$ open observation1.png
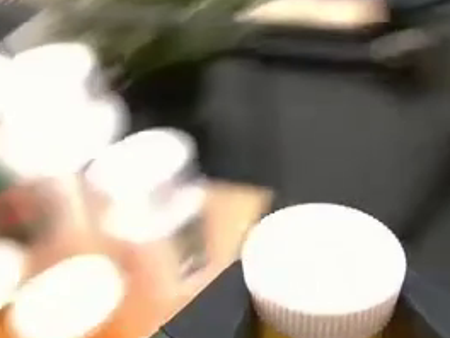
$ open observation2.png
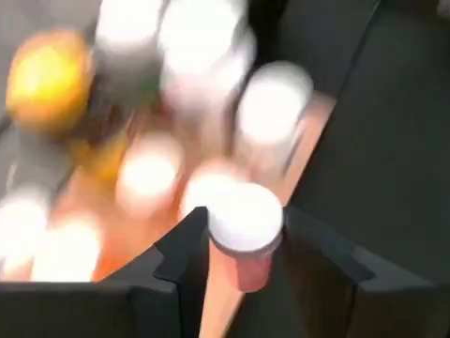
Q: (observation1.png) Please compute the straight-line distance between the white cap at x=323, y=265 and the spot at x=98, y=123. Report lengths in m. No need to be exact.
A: 0.24
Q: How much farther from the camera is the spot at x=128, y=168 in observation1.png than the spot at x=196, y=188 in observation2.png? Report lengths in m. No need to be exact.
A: 0.07
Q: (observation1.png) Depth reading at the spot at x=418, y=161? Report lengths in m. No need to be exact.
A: 0.48
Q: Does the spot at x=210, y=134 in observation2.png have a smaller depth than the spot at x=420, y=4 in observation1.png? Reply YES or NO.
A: NO.
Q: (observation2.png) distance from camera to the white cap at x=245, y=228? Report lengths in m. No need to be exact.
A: 0.11
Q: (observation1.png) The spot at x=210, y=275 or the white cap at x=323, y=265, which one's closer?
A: white cap at x=323, y=265
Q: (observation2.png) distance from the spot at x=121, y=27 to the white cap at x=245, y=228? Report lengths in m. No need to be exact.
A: 0.21
